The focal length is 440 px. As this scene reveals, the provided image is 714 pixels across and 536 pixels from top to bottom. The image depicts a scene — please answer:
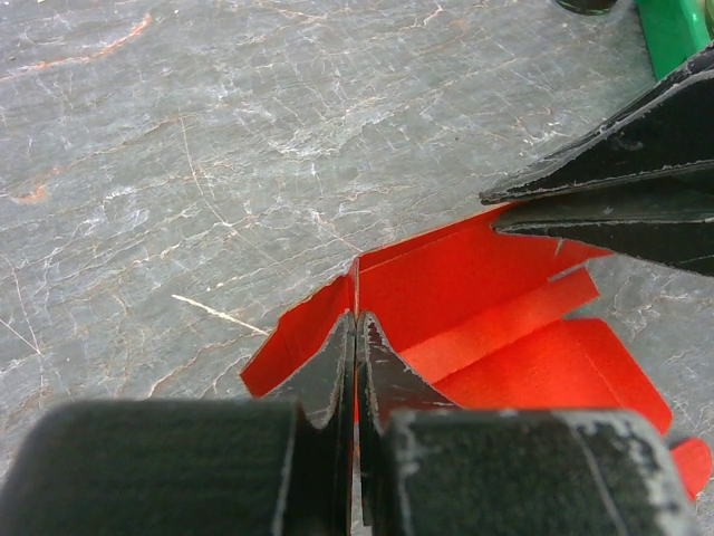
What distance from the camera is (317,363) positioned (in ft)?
0.332

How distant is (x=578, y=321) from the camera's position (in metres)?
0.250

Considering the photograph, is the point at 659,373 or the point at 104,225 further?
the point at 104,225

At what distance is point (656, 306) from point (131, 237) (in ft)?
1.088

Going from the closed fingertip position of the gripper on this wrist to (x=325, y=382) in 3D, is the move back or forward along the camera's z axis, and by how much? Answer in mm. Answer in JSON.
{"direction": "back", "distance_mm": 60}

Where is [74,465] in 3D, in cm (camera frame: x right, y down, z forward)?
(-2.1, 1.4, 3.1)

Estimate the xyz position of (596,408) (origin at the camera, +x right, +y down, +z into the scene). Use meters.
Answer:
(0.122, 0.073, 0.228)

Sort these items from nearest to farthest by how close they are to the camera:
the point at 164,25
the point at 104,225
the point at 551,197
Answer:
the point at 551,197 → the point at 104,225 → the point at 164,25

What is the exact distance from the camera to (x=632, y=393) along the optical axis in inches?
9.10

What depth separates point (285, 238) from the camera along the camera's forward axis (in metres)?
0.282

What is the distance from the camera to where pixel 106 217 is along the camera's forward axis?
287 mm

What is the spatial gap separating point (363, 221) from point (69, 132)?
236mm

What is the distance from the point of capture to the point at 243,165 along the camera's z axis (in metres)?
0.314

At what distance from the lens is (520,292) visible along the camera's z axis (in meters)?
0.237

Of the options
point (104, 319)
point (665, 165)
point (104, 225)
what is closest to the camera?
point (665, 165)

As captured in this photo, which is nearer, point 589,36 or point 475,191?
point 475,191

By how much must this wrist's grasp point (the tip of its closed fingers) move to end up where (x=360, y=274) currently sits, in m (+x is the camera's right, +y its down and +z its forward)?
(0.001, -0.018, 0.011)

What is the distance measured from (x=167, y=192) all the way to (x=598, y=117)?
1.109 ft

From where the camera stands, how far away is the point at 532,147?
13.09 inches

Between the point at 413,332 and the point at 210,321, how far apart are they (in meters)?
0.118

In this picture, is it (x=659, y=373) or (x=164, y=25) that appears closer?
(x=659, y=373)

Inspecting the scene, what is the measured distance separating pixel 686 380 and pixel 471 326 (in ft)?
0.416

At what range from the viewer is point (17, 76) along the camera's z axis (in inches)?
14.09

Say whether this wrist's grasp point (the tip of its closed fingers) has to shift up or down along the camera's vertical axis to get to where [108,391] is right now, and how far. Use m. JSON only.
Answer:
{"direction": "down", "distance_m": 0.045}

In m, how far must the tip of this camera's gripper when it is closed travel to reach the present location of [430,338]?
0.090

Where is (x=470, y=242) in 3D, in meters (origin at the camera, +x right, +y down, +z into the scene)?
(0.043, -0.011, 0.179)

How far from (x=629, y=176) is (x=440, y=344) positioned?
0.129 m
